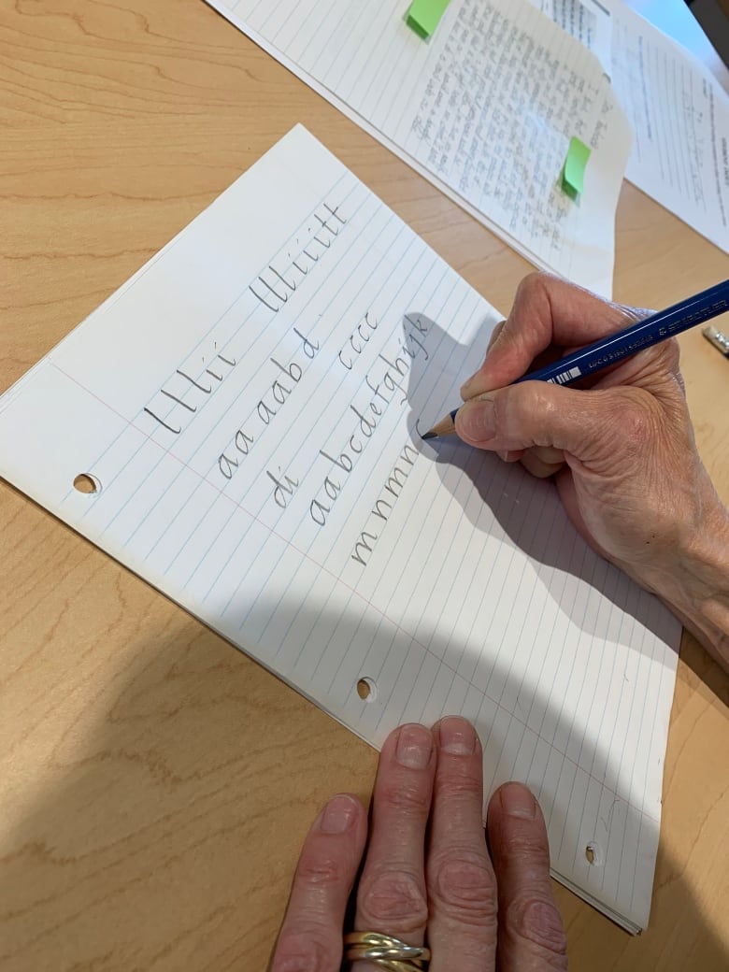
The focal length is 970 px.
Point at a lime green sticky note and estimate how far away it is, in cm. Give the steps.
Position in the image: (575, 167)
Edge pixels: (572, 197), (578, 139)
Size in the image = √((578 - 572)² + (197 - 139)²) = 58 px
Real size ≈ 3.8 cm
Distance from the camera = focal length · real size / size in the image = 970 · 3.8 / 58 = 63.6 cm
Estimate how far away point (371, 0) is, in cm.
55.9
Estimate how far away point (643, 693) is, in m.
0.474
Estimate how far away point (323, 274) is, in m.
0.453
